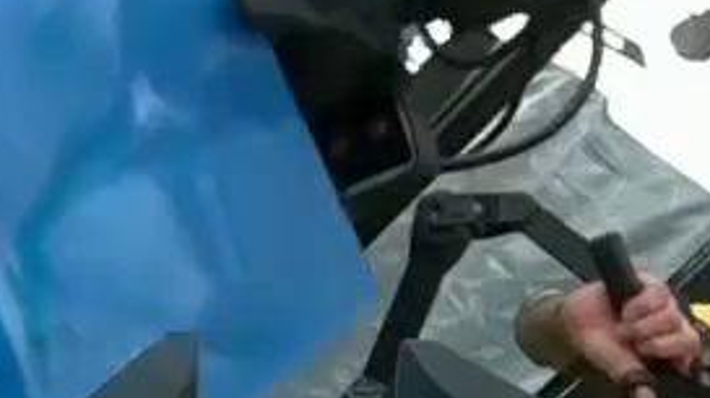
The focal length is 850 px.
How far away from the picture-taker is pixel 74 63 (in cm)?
19.2

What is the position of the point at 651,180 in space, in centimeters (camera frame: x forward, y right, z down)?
(266.2, 87.0, -5.1)

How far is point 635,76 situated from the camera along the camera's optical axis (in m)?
3.74

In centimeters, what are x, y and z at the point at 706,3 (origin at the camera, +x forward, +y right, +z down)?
(367.2, 140.3, -78.8)

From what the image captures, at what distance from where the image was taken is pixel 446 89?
77.6cm

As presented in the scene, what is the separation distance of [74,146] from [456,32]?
18.8 cm

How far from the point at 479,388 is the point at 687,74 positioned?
383.8cm

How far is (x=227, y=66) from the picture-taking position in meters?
0.26

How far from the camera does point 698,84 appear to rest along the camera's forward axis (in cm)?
364.1

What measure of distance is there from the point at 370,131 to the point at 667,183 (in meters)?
2.46

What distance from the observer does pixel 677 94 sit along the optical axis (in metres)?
3.67

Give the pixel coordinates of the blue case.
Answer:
(24, 172)

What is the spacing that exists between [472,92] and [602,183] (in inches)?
80.13

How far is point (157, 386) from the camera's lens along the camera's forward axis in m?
0.08

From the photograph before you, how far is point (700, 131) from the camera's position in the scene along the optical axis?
142.46 inches
